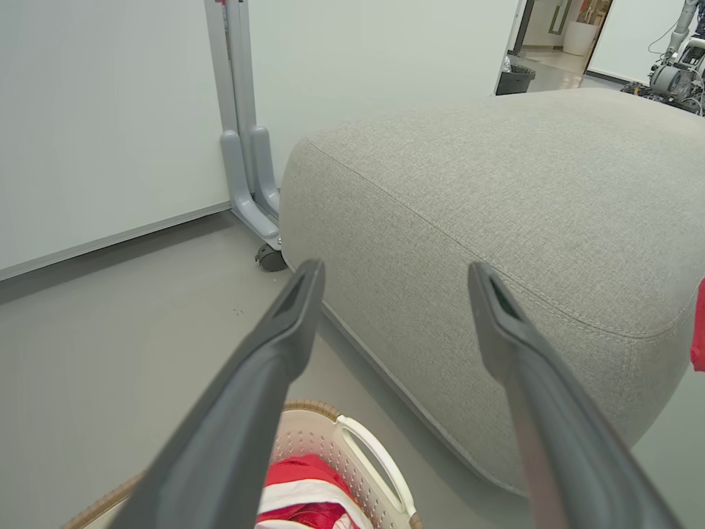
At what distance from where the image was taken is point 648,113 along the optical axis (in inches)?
27.18

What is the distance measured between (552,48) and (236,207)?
5.18m

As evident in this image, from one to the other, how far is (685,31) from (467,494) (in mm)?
2974

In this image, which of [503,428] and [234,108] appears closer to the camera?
[503,428]

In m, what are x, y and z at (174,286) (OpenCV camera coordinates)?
(-0.345, 0.043, 0.733)

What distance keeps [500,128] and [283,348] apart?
0.54 m

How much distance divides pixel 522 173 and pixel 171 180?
0.65 meters

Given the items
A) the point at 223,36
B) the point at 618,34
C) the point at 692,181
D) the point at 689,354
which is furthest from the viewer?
the point at 618,34

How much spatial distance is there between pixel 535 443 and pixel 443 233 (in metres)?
0.31

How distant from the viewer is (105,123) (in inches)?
24.13

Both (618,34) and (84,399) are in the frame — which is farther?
(618,34)

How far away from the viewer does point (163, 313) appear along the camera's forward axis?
0.68 meters

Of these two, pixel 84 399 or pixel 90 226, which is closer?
pixel 84 399

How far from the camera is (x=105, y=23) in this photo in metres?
0.54

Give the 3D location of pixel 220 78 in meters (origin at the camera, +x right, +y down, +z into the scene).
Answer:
(-0.250, -0.355, 0.690)

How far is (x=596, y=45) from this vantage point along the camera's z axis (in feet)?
10.81

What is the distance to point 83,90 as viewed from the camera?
1.871 feet

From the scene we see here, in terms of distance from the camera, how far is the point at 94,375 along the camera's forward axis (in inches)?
22.76

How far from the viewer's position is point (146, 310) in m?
0.68

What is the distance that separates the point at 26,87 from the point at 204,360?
47.9 centimetres

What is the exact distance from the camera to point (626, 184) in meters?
0.41

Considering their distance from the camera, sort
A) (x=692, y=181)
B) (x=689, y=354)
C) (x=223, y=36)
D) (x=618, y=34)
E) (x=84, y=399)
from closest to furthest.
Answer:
(x=689, y=354) < (x=692, y=181) < (x=84, y=399) < (x=223, y=36) < (x=618, y=34)

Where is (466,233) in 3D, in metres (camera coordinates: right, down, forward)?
(0.115, -0.031, 0.348)
